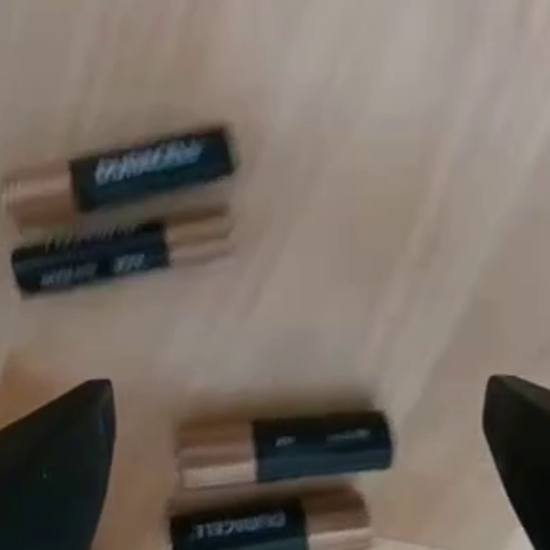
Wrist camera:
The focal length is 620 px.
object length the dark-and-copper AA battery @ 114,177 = 0.043 m.
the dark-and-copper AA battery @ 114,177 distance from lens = 0.110 m.
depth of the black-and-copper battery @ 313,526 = 0.140 m.
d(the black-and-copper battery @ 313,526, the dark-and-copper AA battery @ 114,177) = 0.088 m.
